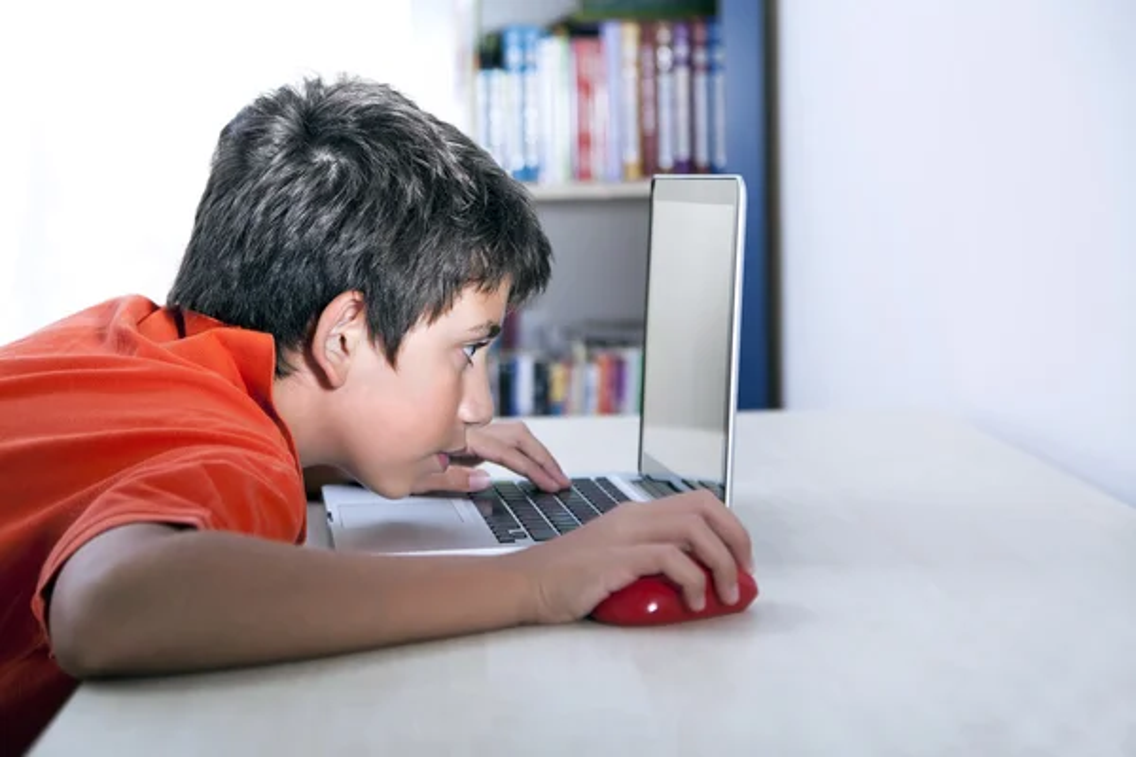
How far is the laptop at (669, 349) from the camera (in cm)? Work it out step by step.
Edges: (340, 549), (739, 176)
Actual size ≈ 42.6 cm
Size in the image = √((739 − 340)² + (549 − 176)²) = 546 px
Focal length ≈ 1550 px
Depth = focal length × actual size ÷ size in the image = 1550 × 42.6 ÷ 546 = 120.9 cm
